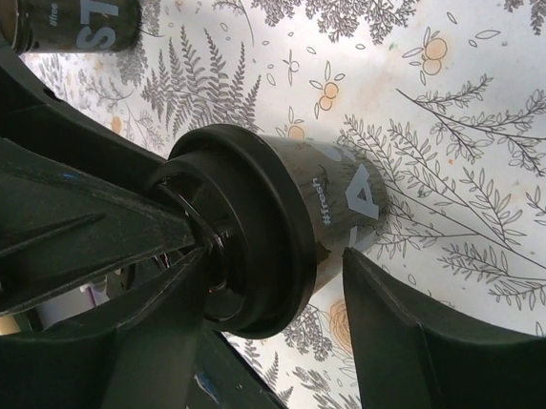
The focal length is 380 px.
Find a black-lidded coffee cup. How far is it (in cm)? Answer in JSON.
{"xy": [283, 202], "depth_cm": 12.9}
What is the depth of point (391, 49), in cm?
19.0
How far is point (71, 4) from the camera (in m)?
0.281
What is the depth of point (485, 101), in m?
0.167
